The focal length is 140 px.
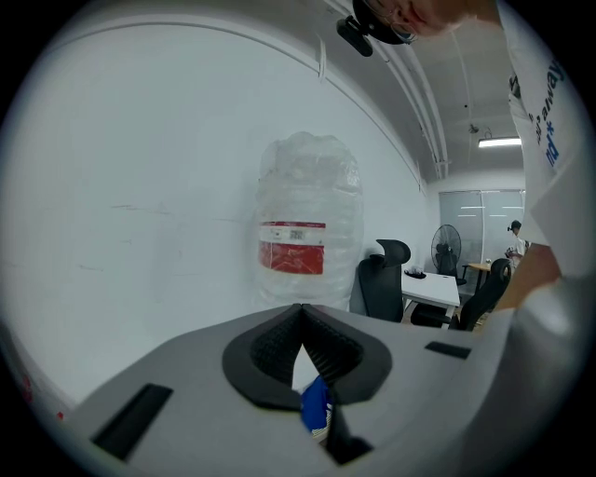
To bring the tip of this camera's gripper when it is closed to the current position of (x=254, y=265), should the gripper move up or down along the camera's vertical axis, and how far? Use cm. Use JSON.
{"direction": "down", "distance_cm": 3.2}

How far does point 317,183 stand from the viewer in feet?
0.727

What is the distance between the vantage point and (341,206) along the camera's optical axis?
9.33 inches

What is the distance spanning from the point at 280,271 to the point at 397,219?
125.1 cm

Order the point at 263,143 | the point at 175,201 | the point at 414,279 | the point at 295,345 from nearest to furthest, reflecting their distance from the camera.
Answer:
the point at 295,345
the point at 175,201
the point at 263,143
the point at 414,279

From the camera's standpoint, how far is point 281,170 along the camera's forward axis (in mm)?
222

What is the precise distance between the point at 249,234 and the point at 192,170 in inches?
8.97

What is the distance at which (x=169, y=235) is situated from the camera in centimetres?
26.7

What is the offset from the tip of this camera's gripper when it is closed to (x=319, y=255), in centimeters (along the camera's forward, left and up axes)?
(12.2, -2.9, 2.1)

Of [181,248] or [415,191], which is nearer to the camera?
[181,248]

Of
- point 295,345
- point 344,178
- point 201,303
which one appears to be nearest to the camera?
point 295,345

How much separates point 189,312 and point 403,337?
1.439 feet

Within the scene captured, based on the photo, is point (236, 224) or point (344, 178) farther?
point (236, 224)

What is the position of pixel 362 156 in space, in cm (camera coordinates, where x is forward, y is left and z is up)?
(73.9, -39.1, 48.7)

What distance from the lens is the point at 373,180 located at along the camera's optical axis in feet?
2.670

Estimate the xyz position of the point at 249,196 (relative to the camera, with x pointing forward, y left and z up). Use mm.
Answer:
(377, 138, 114)

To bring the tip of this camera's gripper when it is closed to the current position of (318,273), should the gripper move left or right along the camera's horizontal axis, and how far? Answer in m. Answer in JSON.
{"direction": "right", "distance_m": 0.026}

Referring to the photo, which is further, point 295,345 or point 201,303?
point 201,303

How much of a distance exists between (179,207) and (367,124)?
1.219 meters

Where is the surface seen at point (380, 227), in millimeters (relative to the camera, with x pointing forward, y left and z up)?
(866, -554, 58)

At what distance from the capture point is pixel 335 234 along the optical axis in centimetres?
24.0

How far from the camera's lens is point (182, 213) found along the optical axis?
0.283 meters

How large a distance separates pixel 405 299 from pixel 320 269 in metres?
1.035

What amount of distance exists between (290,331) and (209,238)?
32.7 centimetres

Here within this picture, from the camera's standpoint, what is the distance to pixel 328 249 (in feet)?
0.778

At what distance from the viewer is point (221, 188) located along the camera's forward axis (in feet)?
1.095

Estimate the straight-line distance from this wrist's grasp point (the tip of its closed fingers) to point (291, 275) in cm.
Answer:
12.6
